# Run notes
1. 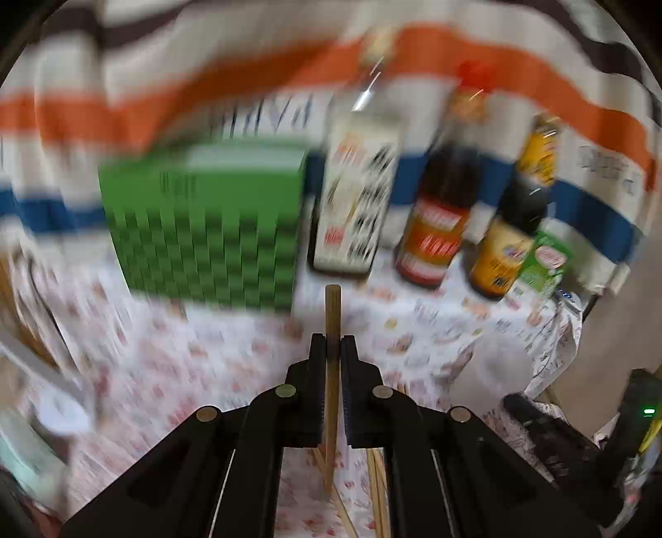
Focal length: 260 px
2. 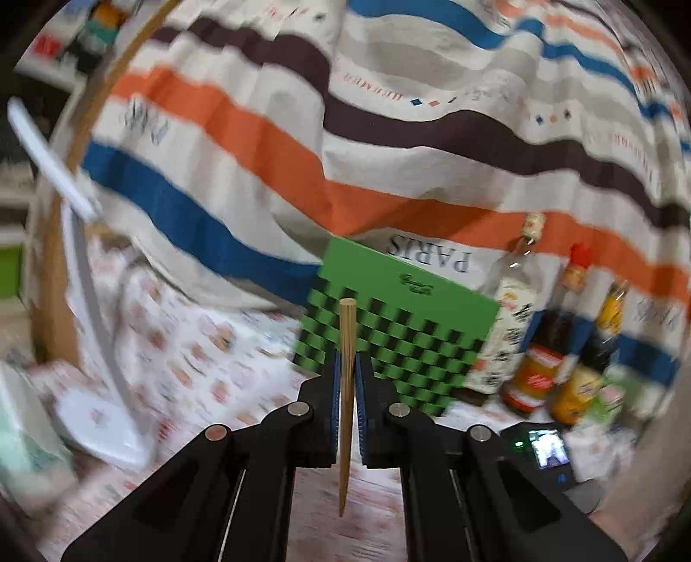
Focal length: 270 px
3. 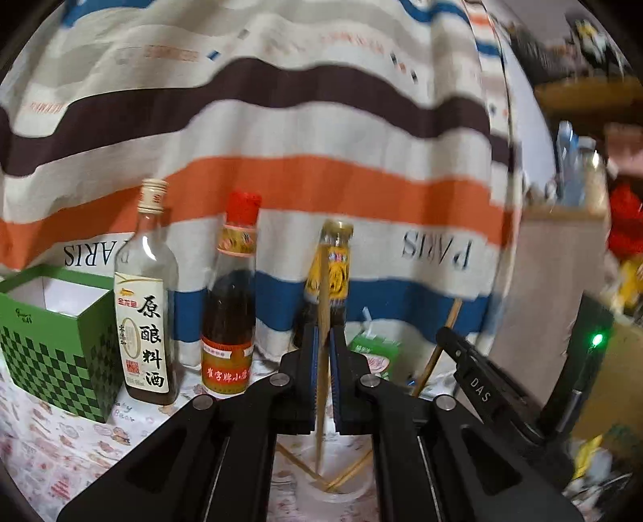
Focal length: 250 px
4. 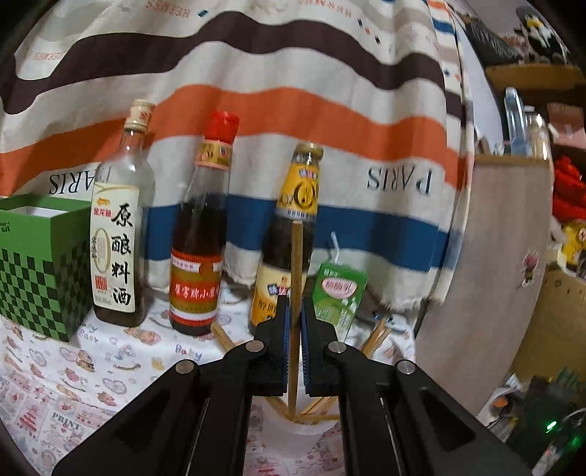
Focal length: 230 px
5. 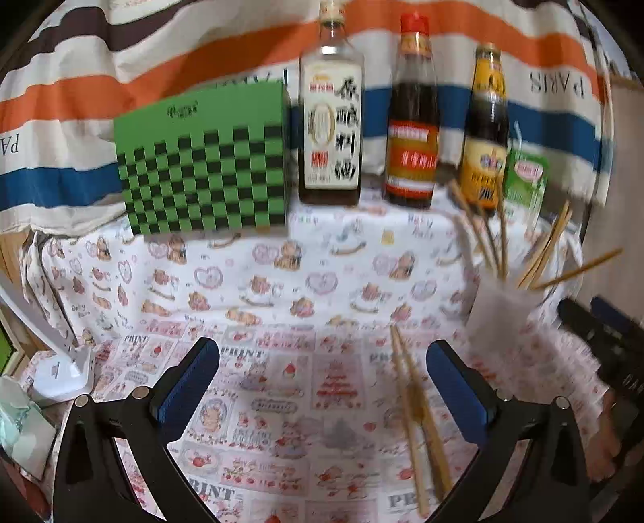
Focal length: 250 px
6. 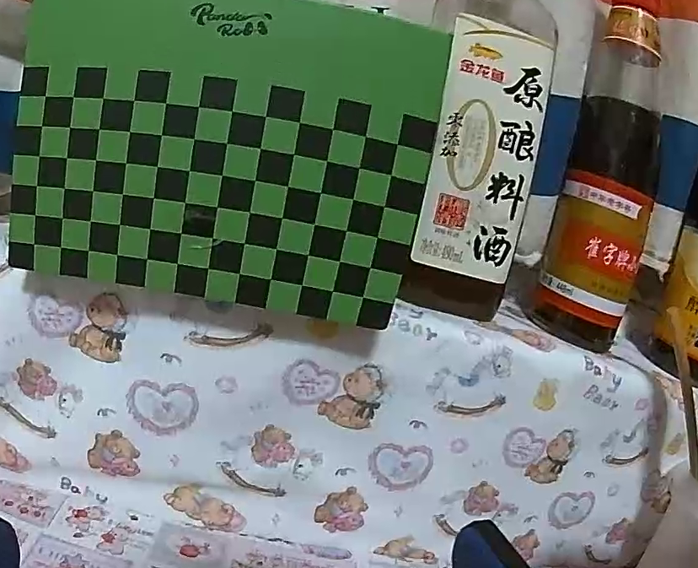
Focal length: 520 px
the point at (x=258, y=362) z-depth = 0.25 m
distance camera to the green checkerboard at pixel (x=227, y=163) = 0.20 m
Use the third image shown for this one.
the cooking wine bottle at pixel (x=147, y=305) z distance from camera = 0.20 m
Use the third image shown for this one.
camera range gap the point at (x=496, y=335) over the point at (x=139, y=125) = 0.11 m
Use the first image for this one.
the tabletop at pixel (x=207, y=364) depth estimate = 0.30 m
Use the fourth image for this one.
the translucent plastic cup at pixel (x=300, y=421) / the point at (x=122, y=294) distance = 0.24 m
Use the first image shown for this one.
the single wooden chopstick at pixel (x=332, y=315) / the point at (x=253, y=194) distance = 0.10 m
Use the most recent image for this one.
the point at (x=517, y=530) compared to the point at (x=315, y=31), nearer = The point at (x=315, y=31)
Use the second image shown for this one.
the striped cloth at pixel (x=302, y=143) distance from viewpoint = 0.27 m
